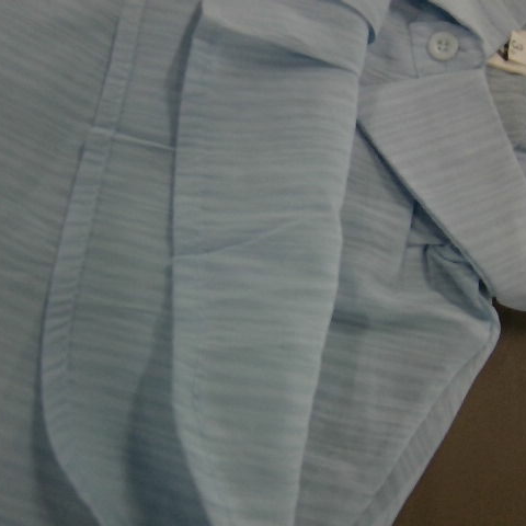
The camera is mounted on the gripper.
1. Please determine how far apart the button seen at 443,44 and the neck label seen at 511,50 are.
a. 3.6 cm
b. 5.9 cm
a. 3.6 cm
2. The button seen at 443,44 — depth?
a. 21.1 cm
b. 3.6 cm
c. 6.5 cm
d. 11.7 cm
a. 21.1 cm
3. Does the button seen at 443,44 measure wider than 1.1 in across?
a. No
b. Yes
a. No
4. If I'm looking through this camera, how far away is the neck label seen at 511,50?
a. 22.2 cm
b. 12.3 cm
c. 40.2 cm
a. 22.2 cm
